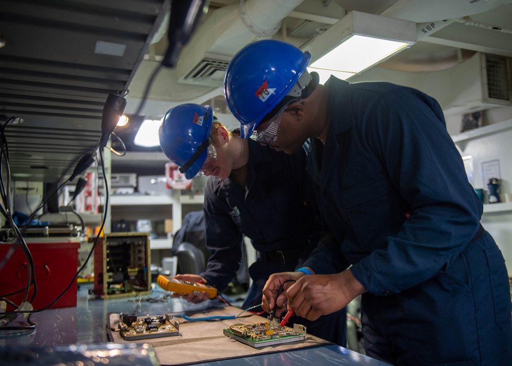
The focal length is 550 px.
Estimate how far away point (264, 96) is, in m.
1.293
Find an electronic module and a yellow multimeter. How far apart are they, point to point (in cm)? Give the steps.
Electronic module: pixel (265, 333), depth ≈ 124.4 cm
Yellow multimeter: pixel (185, 286), depth ≈ 174.8 cm
Gap across the image ≈ 24.7 cm
Depth gap = 174.8 - 124.4 = 50.4 cm
Straight-line distance = sqrt(gap across the image^2 + depth gap^2) = sqrt(24.7^2 + 50.4^2) = 56.1 cm
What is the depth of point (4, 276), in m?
1.745
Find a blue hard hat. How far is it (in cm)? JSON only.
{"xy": [261, 79], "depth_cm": 129.0}
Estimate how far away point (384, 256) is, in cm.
115.4
